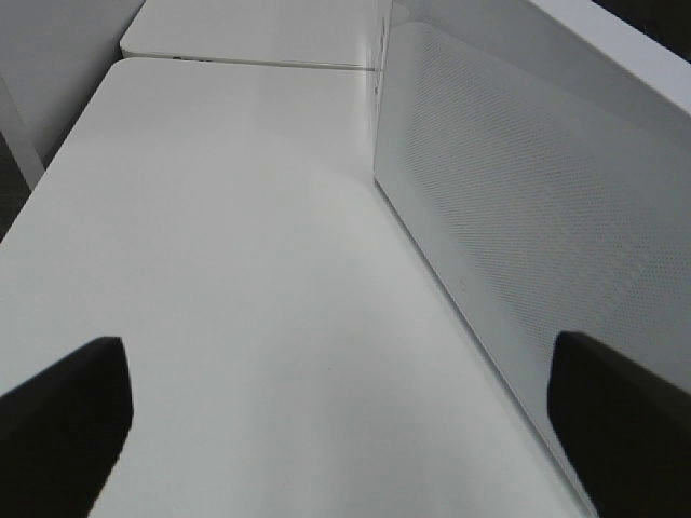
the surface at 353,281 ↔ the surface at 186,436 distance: 0.169 metres.
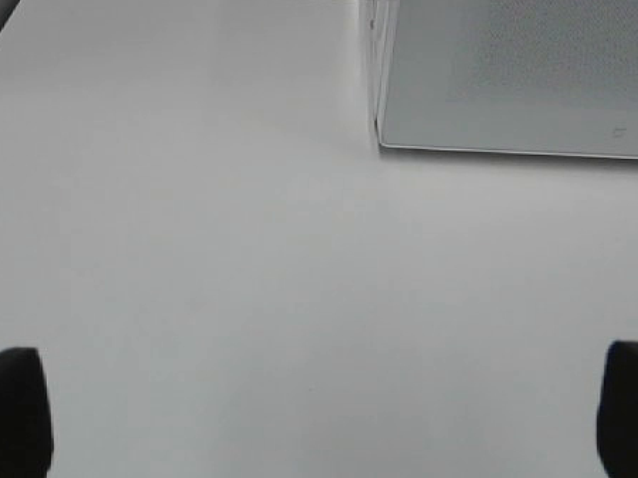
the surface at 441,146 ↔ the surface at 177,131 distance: 0.204 metres.
